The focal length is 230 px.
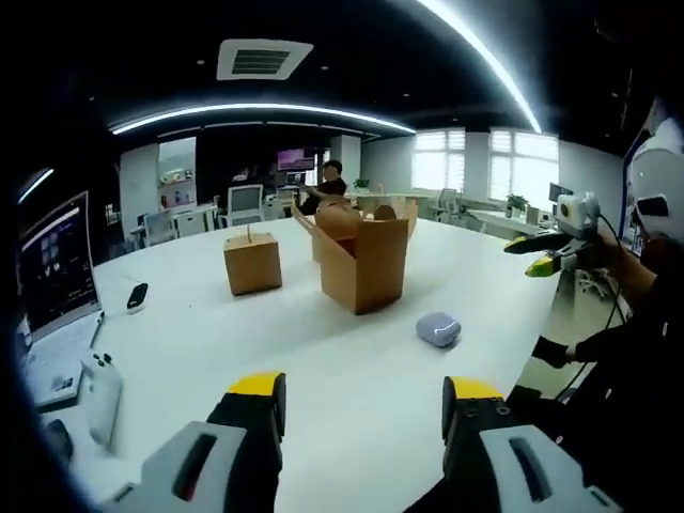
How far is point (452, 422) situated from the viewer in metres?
0.07

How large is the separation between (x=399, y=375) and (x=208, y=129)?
5.55 m

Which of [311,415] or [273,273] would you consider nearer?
[311,415]

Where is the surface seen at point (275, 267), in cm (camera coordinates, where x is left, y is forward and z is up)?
(14.4, 37.2, 1.1)

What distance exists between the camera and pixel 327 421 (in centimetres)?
15.8

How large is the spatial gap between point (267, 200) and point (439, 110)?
3.62 metres

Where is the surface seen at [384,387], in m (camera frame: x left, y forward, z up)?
(-0.024, 0.195, -0.108)

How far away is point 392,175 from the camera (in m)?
5.70

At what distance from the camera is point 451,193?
14.630ft

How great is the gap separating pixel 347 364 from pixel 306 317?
4.17 inches

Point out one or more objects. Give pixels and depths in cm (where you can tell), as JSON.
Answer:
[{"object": "laptop", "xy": [50, 280]}, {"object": "small lavender case", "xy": [438, 328], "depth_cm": 24.5}, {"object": "dark mouse", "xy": [137, 297]}, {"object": "person", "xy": [327, 184], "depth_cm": 262.3}, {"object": "white controller", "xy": [98, 389]}, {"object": "opened brown paper box", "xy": [364, 260], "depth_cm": 28.4}]

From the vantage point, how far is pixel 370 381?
0.667 feet

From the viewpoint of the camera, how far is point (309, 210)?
103.39 inches

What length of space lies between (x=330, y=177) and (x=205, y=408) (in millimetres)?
2844

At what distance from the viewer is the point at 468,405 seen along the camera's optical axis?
7.4cm

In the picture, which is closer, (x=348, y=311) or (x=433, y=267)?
(x=348, y=311)

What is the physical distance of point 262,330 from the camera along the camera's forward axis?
26.9cm

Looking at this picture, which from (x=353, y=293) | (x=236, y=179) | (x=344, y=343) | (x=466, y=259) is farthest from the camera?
(x=236, y=179)
